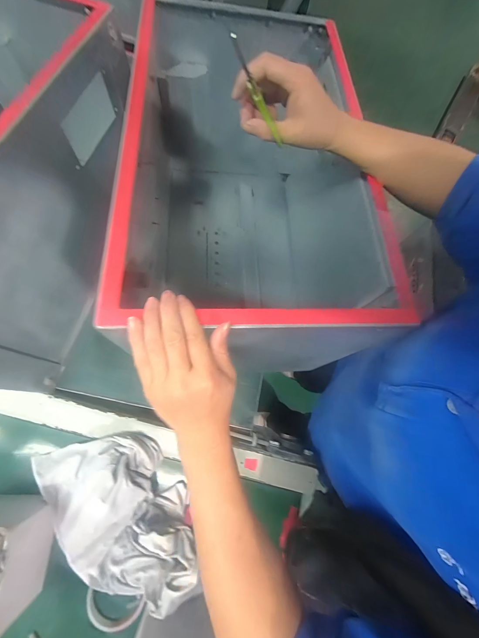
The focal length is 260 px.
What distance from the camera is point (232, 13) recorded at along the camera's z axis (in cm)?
41.3

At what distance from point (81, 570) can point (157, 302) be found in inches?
16.26

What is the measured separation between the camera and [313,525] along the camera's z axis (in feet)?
1.311

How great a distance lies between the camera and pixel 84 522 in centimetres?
38.1

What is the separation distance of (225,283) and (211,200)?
0.760 ft

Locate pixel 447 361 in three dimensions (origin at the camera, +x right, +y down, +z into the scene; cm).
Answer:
(17.2, 3.5, 21.3)

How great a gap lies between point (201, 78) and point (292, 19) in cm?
17.2

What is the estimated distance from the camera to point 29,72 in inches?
19.12

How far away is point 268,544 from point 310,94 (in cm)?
40.9

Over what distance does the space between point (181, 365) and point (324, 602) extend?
1.291 ft

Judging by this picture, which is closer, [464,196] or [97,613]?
[464,196]

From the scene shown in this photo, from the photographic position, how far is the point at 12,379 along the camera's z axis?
395 millimetres

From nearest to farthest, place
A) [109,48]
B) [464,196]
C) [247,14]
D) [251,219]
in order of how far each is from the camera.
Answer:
[464,196] → [109,48] → [247,14] → [251,219]

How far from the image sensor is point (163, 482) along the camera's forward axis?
18.00 inches

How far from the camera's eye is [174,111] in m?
0.517

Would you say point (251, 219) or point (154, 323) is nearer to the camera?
point (154, 323)

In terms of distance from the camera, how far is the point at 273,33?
0.444 metres

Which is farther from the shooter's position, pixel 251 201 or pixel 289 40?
pixel 251 201

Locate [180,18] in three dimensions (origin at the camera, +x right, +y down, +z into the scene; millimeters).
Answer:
(-94, -483, 418)

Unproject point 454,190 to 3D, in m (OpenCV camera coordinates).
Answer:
(0.247, -0.148, 0.296)

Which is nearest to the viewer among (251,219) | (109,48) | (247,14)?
(109,48)

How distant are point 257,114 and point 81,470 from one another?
0.549m

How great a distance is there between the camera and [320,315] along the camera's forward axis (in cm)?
24.9
